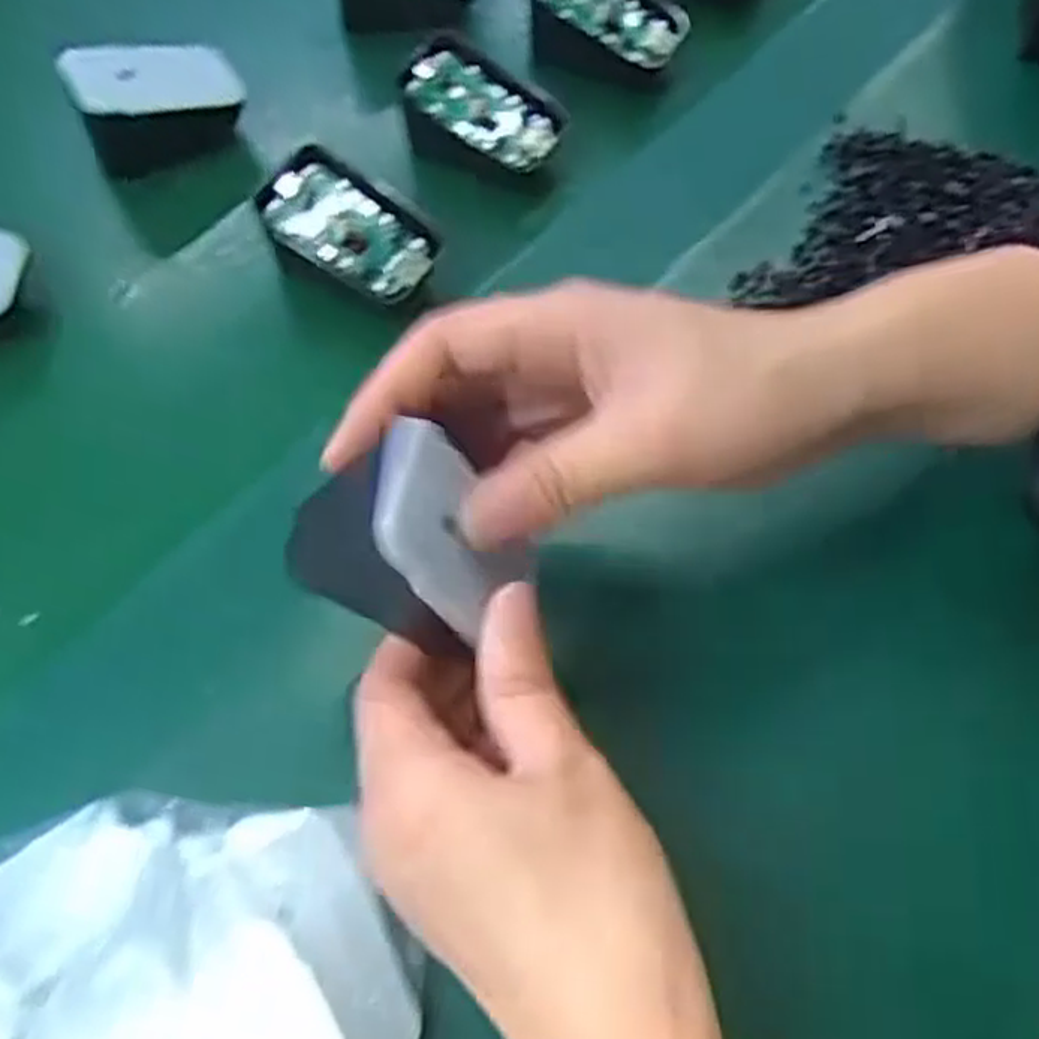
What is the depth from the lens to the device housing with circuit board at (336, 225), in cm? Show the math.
Edges: (271, 178), (422, 286)
Actual span parallel to the image plane ≈ 7.2 cm
Span in the image = sqrt((422 - 271)^2 + (286 - 178)^2) = 186 px
Focal length ≈ 1070 px
Depth = focal length * actual span / span in the image = 1070 * 7.2 / 186 = 41.4 cm
